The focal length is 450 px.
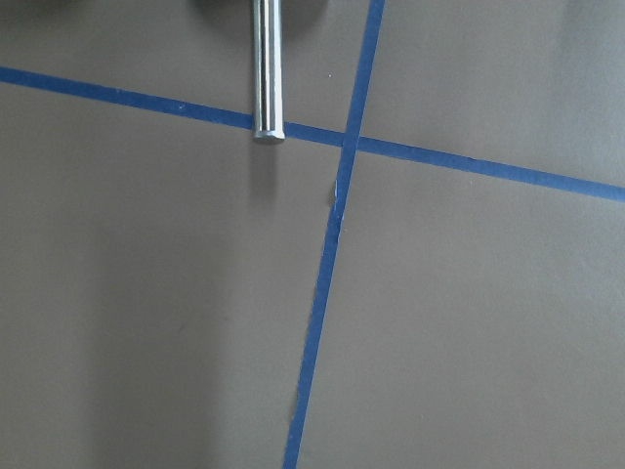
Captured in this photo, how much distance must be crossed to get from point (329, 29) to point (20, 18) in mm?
204

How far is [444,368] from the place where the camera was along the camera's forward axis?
327 mm

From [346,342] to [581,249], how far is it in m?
0.18

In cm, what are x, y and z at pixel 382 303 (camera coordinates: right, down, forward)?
(4.9, 5.0, 32.2)

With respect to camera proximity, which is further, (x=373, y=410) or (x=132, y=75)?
(x=373, y=410)

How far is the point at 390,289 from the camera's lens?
0.32 meters

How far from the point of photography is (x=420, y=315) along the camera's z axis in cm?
32.4

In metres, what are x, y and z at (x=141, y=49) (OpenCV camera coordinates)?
(-0.115, -0.123, 0.301)

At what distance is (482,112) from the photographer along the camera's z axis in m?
0.32

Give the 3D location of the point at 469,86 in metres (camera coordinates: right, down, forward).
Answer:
(0.109, -0.103, 0.316)

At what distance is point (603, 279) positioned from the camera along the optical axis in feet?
1.09

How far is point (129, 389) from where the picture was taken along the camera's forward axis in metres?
0.31

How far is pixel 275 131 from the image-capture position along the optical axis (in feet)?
0.83

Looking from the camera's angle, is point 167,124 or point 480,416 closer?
point 167,124

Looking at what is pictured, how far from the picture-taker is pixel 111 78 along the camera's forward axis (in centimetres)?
30.1

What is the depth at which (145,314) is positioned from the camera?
1.022 ft

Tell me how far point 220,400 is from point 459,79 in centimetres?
28.1

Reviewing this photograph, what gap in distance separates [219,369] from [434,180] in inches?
7.93

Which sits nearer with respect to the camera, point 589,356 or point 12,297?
point 12,297

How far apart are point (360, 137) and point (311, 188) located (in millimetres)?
49

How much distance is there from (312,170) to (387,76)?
8.3 centimetres
